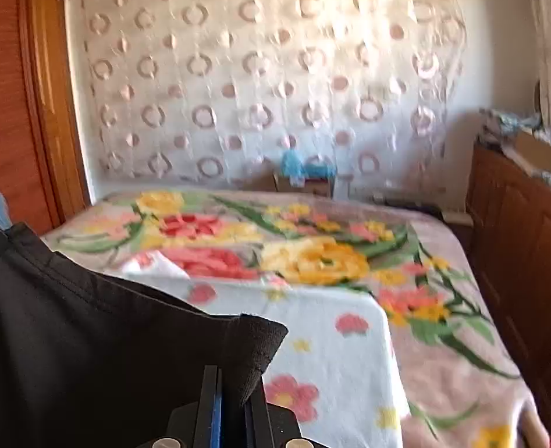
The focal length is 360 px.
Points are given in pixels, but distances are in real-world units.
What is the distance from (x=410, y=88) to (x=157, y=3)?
4.410 feet

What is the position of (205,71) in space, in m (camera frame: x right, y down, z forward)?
(-0.332, -0.795, 1.730)

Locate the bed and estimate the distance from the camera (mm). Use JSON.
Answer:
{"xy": [338, 349], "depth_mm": 330}

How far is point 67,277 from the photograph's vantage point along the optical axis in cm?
18.2

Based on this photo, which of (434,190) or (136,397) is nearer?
(136,397)

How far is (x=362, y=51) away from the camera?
1620mm

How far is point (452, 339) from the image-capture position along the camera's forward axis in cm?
71.9

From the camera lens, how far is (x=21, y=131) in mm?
1028

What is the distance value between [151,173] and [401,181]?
1.353m

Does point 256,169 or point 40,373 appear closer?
point 40,373

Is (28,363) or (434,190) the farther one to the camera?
(434,190)

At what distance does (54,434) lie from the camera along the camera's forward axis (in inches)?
5.02

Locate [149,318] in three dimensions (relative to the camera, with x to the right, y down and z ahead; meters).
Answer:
(-0.060, 0.044, 0.161)

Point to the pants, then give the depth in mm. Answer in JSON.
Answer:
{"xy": [94, 355], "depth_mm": 152}

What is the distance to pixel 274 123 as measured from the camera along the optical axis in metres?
1.805

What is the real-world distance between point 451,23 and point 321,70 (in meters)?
0.758

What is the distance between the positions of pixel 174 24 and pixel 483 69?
1.589 m

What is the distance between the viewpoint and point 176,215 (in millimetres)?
1303

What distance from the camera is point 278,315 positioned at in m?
0.375
